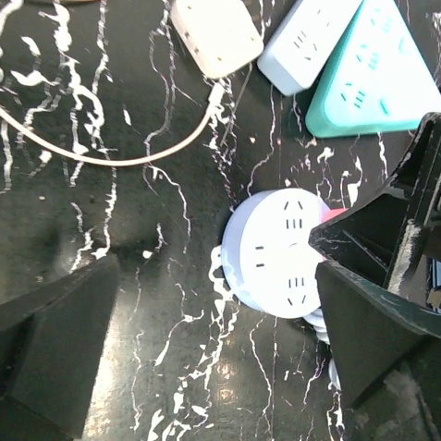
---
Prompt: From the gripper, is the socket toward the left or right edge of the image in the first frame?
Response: Right

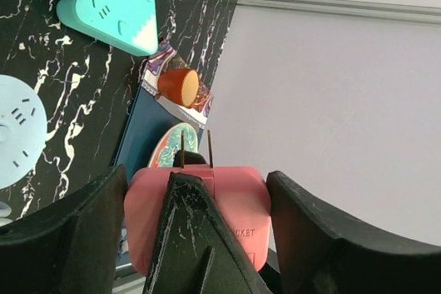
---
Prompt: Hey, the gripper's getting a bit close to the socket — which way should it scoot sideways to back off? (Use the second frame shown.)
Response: Right

